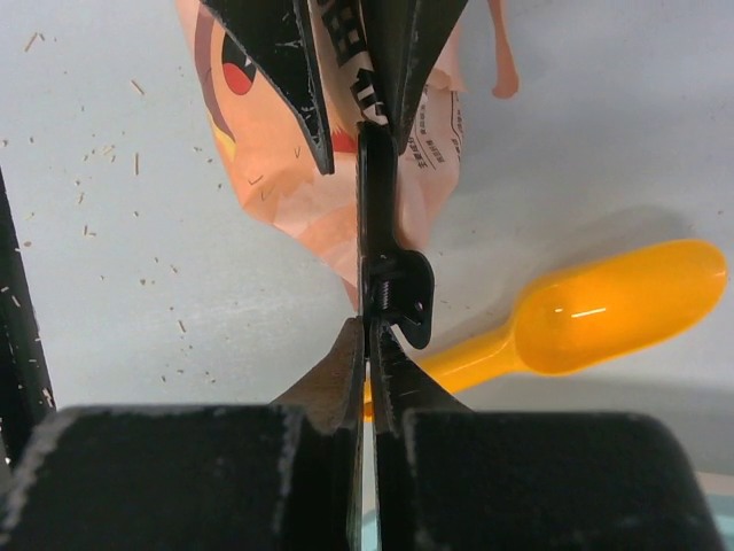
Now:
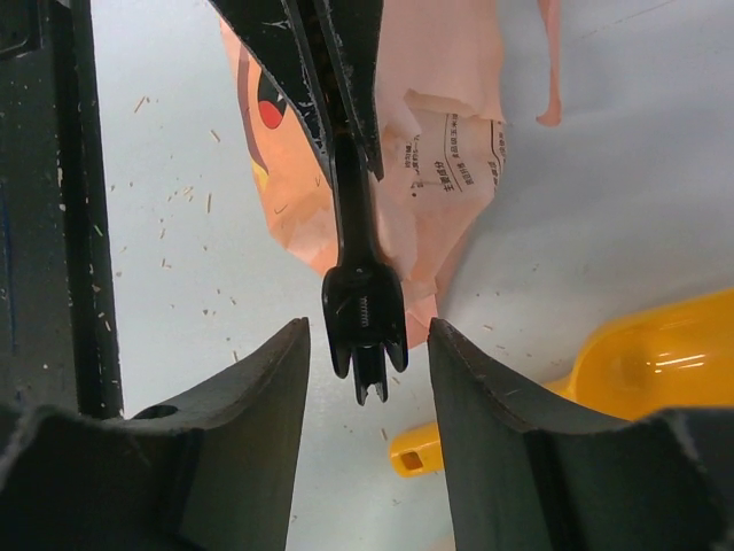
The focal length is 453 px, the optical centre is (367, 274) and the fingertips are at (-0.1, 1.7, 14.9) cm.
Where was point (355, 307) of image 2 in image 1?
[380, 291]
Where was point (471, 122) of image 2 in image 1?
[438, 94]
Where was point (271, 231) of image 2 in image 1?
[245, 203]
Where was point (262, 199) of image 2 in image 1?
[228, 168]
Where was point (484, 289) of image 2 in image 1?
[431, 249]
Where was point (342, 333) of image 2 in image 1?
[371, 314]
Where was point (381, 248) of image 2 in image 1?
[404, 236]
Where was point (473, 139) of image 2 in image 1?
[436, 114]
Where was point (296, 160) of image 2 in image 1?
[269, 130]
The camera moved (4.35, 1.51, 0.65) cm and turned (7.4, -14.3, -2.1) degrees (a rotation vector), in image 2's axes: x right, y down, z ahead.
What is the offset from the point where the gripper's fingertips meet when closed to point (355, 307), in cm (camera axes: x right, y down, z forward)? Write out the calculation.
Same point in image 1: (380, 291)
Lens distortion: small
Without the rotation = (380, 291) rotated by (-7.4, 14.3, 2.1) degrees = (496, 355)
Shift in x = 496 - 355 = 141 px
Pixels from centre = 496 - 367 = 129 px
Depth = (focal length * move right - pixels from centre * move ahead) / shift = (453 * 4.35 - 129 * 0.65) / 141 = (1970.55 - 83.85) / 141 = 1886.7 / 141 = 13.4 cm
Right of the camera = (x - centre x) * depth / focal length = (355 - 367) * 13.4 / 453 = -0.4 cm
Down from the camera = (y - centre y) * depth / focal length = (307 - 274) * 13.4 / 453 = 1.0 cm
From the fingertips = (right, down, depth) - fingertips = (-0.4, 1.0, 13.4) - (-0.1, 1.7, 14.9) = (-0.3, -0.7, -1.5) cm
Would closing now pinch that exact spot? maybe
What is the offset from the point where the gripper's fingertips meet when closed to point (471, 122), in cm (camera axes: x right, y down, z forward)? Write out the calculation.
Same point in image 1: (438, 94)
Lens distortion: small
Without the rotation = (438, 94) rotated by (-7.4, 14.3, 2.1) degrees = (561, 153)
Shift in x = 561 - 471 = 90 px
Pixels from centre = 561 - 367 = 194 px
Depth = (focal length * move right - pixels from centre * move ahead) / shift = (453 * 4.35 - 194 * 0.65) / 90 = (1970.55 - 126.1) / 90 = 1844.45 / 90 = 20.5 cm
Right of the camera = (x - centre x) * depth / focal length = (471 - 367) * 20.5 / 453 = 4.7 cm
Down from the camera = (y - centre y) * depth / focal length = (122 - 274) * 20.5 / 453 = -6.9 cm
From the fingertips = (right, down, depth) - fingertips = (4.7, -6.9, 20.5) - (-0.1, 1.7, 14.9) = (4.8, -8.6, 5.6) cm
Would closing now pinch that exact spot? no
